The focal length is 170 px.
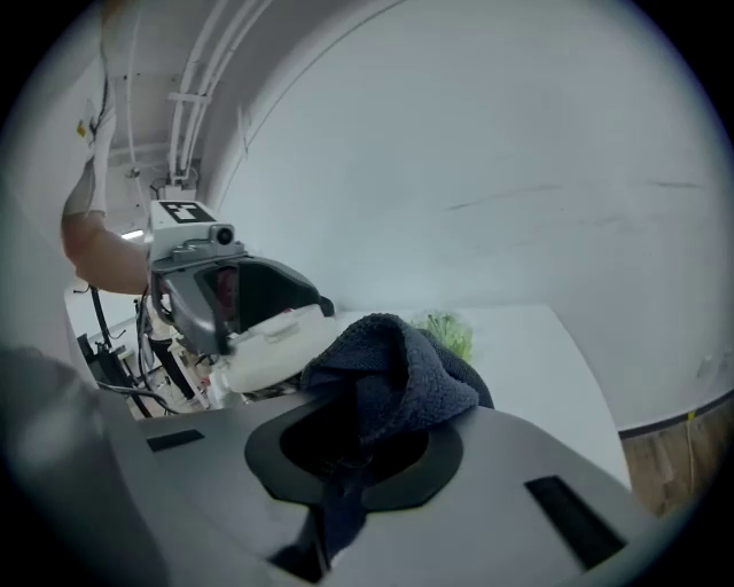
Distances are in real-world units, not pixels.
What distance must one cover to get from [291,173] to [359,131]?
1.511ft

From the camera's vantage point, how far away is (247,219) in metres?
1.239

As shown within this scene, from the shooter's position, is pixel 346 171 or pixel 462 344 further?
pixel 346 171

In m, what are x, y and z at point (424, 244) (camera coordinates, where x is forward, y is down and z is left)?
(0.555, -0.162, -0.192)

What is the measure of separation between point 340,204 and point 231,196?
154.4cm

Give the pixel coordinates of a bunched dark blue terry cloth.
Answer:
(395, 360)

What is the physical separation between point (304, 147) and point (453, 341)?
1.024 metres

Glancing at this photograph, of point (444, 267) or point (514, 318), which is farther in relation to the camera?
point (444, 267)

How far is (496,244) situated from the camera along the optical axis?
43.2 cm

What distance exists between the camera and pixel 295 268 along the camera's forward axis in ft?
3.356

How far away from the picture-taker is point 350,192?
644 millimetres

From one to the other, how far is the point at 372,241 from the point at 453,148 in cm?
42.7

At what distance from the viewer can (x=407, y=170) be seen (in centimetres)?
50.0

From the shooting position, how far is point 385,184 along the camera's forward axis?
1.828ft

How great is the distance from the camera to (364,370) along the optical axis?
8.8cm

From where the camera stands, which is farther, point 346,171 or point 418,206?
point 346,171

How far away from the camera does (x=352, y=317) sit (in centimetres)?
74.8

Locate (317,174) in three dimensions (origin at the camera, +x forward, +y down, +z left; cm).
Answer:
(70.5, -55.5, 23.7)
